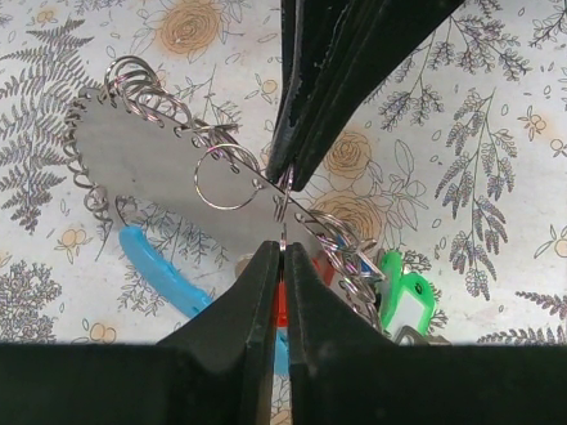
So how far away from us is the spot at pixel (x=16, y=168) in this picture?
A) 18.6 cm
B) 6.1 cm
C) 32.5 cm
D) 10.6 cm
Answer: C) 32.5 cm
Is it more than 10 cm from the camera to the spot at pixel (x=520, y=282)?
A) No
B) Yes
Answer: B) Yes
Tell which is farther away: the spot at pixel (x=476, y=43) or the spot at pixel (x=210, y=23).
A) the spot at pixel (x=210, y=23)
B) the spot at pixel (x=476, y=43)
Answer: A) the spot at pixel (x=210, y=23)
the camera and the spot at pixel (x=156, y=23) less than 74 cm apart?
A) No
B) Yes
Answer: B) Yes
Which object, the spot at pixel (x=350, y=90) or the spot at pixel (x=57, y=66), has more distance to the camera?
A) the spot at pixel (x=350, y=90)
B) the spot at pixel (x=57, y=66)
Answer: B) the spot at pixel (x=57, y=66)
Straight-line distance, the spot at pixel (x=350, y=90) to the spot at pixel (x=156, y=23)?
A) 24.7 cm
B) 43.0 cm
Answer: A) 24.7 cm
